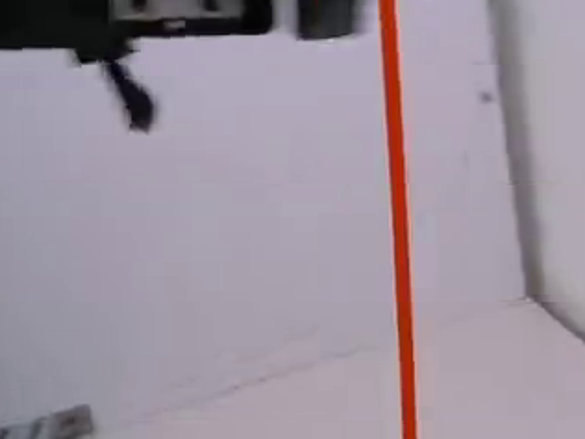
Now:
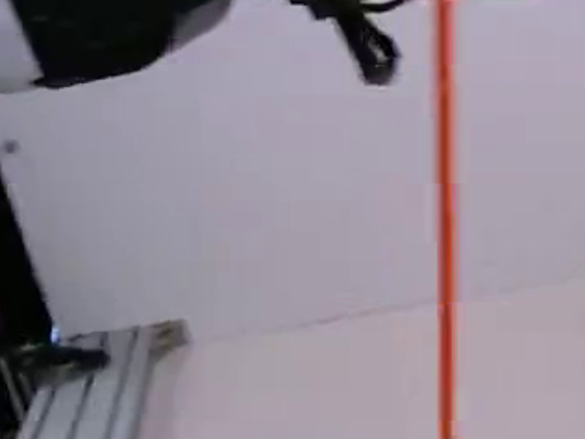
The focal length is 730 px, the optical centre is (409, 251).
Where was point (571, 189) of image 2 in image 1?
[465, 224]
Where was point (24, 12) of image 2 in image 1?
moved
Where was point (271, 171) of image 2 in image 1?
[161, 239]
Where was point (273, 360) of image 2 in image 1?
[184, 432]
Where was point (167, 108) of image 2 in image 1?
[46, 186]
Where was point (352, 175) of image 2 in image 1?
[245, 233]
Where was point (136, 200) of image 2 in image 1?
[23, 285]
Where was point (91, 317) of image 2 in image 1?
out of view
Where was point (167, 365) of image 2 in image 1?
out of view
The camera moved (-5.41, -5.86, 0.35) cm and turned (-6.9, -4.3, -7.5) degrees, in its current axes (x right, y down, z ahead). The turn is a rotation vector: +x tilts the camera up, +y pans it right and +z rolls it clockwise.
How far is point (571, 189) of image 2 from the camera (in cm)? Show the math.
Match in image 1: (465, 224)
Lens distortion: small
With the camera's turn undone = (465, 224) rotated by (6.9, 4.3, 7.5) degrees = (530, 146)
Shift in y = 146 - 189 = -43 px
Pixels from centre = 146 - 251 = -105 px
Depth = (focal length × move down - pixels from centre × move ahead) / shift = (730 × (-5.86) - (-105) × 0.35) / (-43) = (-4277.8 - (-36.75)) / (-43) = -4241.05 / (-43) = 98.6 cm
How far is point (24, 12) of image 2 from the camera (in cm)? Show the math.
Match in image 1: it moved, so can't triangulate
Depth by eye ≈ 25.5 cm
